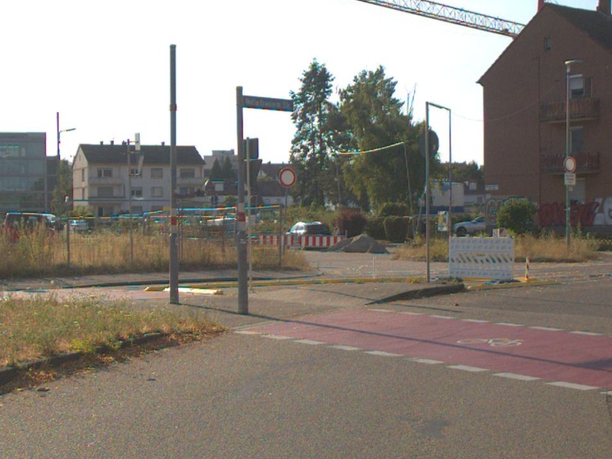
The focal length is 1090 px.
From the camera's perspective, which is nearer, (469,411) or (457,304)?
(469,411)

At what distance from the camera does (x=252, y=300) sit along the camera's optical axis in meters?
19.9

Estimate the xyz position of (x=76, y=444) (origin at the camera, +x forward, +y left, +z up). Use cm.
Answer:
(742, 157, -140)

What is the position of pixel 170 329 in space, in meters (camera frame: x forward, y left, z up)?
(13.85, 1.73, -1.21)

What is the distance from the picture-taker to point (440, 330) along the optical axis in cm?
1490

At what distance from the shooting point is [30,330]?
13.3 meters

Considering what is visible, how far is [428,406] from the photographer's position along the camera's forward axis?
8.92 m

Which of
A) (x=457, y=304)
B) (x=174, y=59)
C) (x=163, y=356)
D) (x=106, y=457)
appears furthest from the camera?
(x=174, y=59)

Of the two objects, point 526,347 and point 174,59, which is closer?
point 526,347

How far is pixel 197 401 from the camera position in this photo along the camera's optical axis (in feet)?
29.8

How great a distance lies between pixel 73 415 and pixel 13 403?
2.77ft

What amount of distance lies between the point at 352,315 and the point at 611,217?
46.3 meters

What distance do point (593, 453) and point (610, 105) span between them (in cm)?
5573

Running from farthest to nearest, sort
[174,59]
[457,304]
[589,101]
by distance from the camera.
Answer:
[589,101] → [174,59] → [457,304]

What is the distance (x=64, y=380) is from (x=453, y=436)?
4105mm

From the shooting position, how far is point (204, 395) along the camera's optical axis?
9.53m

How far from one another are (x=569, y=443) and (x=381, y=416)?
1544mm

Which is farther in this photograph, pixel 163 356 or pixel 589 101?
pixel 589 101

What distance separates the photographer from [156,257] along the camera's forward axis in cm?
3143

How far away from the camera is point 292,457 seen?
23.1 ft

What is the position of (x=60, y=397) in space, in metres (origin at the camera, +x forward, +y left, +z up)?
(9.27, 2.10, -1.37)

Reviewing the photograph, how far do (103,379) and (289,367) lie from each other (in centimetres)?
195

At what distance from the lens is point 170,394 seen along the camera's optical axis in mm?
9494
